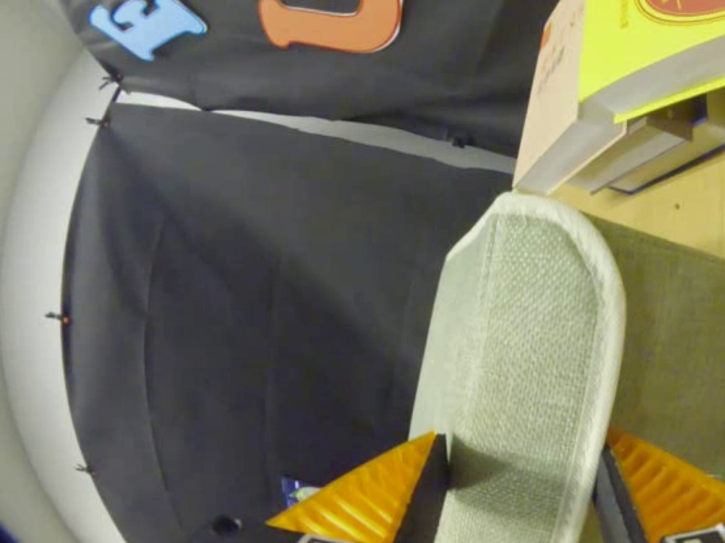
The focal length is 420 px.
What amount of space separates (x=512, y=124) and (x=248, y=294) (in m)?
0.783

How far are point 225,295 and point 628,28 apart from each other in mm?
1073

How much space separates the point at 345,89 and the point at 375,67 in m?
0.145

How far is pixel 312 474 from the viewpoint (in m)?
1.017

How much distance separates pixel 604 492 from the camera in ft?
0.263

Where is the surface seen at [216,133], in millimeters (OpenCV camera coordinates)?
(-459, -433, 1115)

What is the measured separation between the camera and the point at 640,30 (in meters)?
0.163

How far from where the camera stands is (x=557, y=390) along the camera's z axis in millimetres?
99

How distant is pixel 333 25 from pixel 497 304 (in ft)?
2.531

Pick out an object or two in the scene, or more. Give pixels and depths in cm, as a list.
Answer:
- green fabric storage box [707,356]: 11.7 cm
- pale green fabric lid [523,345]: 10.7 cm

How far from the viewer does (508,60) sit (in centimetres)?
58.2

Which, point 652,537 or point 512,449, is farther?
point 512,449

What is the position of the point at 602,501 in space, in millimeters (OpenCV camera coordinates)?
(54, 70, 79)

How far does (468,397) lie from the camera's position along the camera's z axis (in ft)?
0.375

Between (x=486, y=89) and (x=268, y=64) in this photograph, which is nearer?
(x=486, y=89)

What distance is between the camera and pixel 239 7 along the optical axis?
2.194ft

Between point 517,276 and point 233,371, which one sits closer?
point 517,276

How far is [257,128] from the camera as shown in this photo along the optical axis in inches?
42.46
